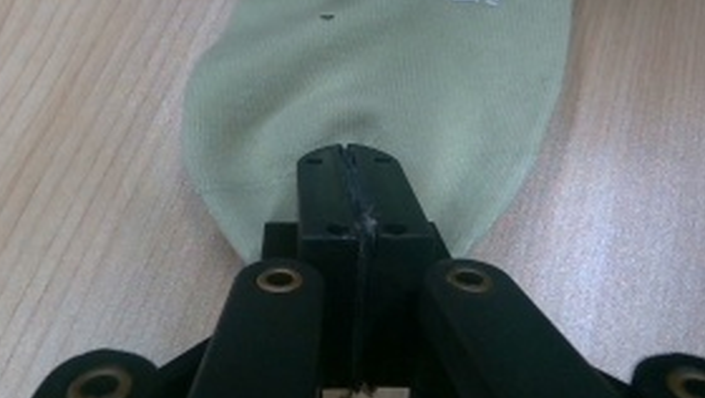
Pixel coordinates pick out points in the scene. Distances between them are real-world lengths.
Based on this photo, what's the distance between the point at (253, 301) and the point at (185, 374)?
1.2 cm
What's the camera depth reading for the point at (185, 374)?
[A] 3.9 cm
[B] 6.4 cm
B
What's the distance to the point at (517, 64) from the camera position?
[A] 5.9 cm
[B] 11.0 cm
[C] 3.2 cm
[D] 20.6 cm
B
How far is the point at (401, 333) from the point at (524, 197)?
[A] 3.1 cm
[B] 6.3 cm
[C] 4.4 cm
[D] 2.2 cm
C
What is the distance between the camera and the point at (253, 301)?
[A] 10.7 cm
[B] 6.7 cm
B
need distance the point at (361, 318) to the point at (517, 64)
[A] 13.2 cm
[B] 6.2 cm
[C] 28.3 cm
B
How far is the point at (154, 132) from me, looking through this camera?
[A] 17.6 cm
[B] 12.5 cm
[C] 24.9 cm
B
